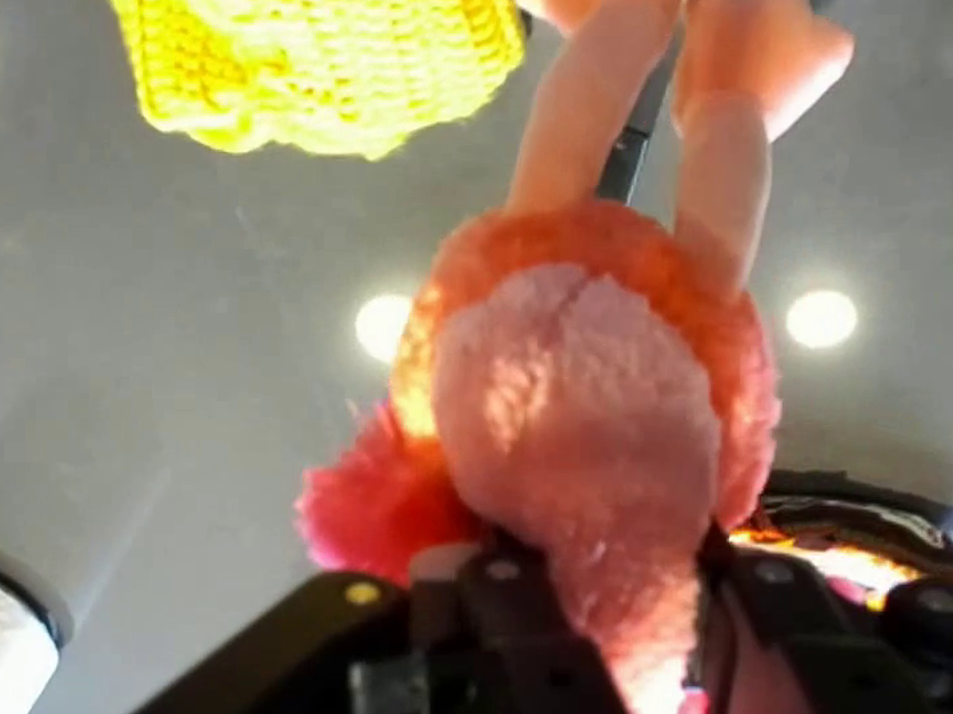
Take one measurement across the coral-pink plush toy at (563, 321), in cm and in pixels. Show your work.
True size ≈ 6.0 cm
Opposite edges: (424, 287), (774, 374)
Apparent size = √((774 − 424)² + (374 − 287)²) = 361 px
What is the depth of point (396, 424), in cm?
16.8
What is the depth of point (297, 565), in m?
0.646
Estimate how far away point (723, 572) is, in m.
0.133
